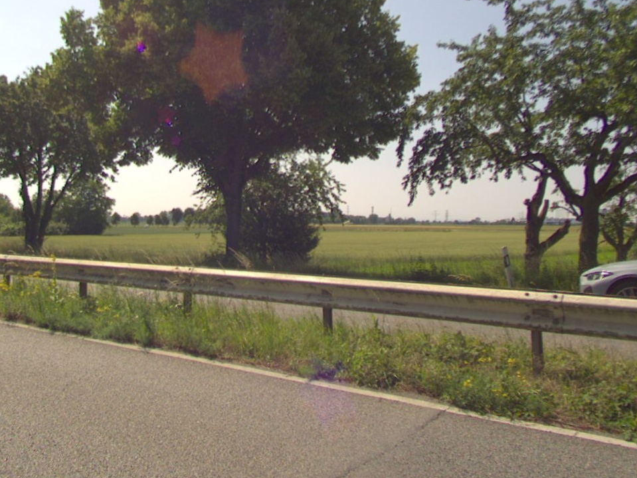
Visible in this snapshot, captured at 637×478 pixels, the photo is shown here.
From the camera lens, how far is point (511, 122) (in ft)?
56.8

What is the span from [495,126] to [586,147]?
2.51m

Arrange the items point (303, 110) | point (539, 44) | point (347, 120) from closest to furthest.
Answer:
point (539, 44) → point (347, 120) → point (303, 110)

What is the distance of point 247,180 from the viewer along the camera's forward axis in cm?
2602

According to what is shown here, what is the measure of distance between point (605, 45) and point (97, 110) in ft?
57.2

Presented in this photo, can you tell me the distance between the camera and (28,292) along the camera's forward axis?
8.71m

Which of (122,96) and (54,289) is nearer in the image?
(54,289)

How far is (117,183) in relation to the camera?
31.9 metres

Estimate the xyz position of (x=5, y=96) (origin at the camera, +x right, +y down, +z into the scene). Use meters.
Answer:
(-14.73, -6.54, 29.06)

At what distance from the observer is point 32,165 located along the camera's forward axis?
32.5m

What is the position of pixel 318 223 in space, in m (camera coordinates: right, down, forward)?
(-0.11, -0.87, 39.62)

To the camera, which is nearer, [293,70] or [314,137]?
[293,70]

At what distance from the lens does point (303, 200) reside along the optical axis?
36724mm

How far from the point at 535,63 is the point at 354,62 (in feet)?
27.6

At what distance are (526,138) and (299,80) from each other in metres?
6.46

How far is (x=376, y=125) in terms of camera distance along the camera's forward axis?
27052 mm

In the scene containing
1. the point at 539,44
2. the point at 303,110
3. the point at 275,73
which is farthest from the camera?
the point at 303,110

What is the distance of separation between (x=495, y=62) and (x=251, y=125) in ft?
35.1

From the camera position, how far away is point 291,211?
125 feet

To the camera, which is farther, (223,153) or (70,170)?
(70,170)

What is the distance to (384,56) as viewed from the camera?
79.6 feet

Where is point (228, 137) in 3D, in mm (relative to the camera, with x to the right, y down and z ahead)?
(-3314, -3609, 24099)

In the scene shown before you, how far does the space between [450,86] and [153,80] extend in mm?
10073
